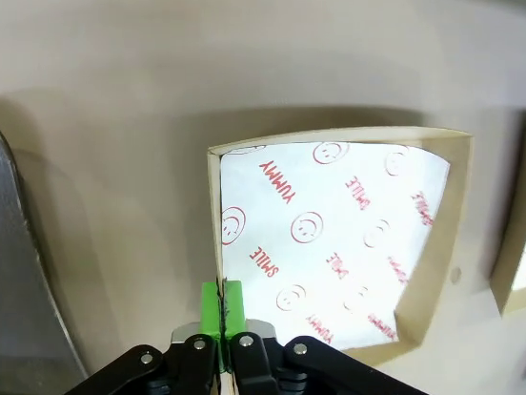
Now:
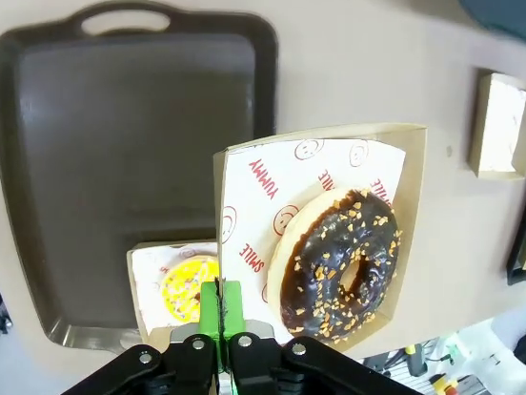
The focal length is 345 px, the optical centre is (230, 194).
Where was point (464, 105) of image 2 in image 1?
[493, 190]
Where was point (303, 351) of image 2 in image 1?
on the gripper
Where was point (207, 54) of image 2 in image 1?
out of view
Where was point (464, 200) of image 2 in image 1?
[478, 332]
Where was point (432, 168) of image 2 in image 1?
hidden
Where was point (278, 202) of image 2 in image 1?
moved
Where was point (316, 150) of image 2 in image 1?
moved
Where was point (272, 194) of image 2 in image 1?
moved
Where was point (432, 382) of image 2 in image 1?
out of view
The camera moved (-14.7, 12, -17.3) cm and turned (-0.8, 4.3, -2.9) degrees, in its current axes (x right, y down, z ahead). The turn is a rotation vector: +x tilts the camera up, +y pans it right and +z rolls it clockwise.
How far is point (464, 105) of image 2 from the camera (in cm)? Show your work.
In image 1: (493, 190)
Lens distortion: too large to triangulate
Depth by eye: about 36.9 cm
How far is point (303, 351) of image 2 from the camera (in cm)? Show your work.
In image 1: it moves with the camera, so can't triangulate
Depth by eye: about 9.5 cm
